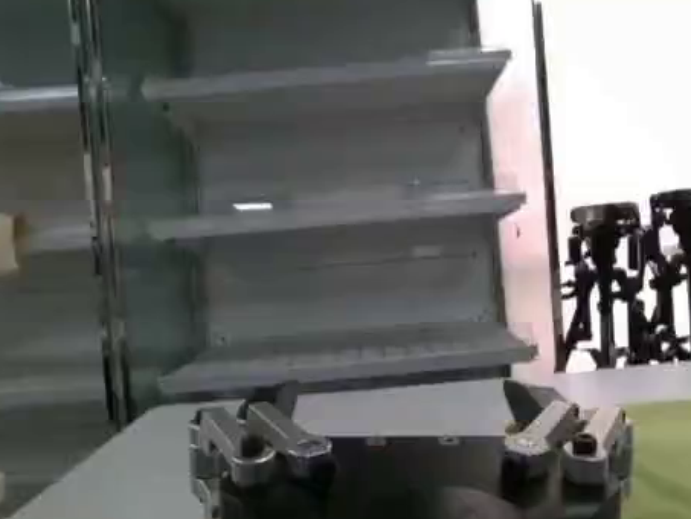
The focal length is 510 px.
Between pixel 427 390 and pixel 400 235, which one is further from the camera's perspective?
pixel 400 235

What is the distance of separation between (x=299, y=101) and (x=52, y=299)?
965mm

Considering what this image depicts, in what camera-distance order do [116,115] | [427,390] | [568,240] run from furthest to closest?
[568,240], [116,115], [427,390]

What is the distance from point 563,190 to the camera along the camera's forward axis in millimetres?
1689

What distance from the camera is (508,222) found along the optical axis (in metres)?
1.526

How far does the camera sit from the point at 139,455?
22.96 inches

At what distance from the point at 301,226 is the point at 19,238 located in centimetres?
66.6

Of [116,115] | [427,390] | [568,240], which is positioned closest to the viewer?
[427,390]

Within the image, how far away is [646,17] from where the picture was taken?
169.7 cm

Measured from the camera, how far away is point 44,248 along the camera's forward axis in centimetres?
121.1

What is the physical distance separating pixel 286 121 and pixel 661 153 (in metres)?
1.298

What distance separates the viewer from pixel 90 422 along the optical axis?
59.34 inches

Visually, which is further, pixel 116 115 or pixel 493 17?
pixel 493 17

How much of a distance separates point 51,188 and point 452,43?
1.317 metres

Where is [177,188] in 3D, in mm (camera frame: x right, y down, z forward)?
(-474, -201, 1458)

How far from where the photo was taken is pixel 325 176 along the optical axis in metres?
1.563

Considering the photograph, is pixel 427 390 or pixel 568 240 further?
pixel 568 240

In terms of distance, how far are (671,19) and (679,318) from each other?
1.093 meters

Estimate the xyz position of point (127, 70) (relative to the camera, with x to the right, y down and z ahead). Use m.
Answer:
(-0.510, -0.442, 1.211)

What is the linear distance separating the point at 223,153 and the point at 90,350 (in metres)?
0.719

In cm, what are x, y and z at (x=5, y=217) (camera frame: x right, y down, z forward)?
(-79.1, -9.7, 121.1)

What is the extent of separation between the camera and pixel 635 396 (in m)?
0.603

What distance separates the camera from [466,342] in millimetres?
1260
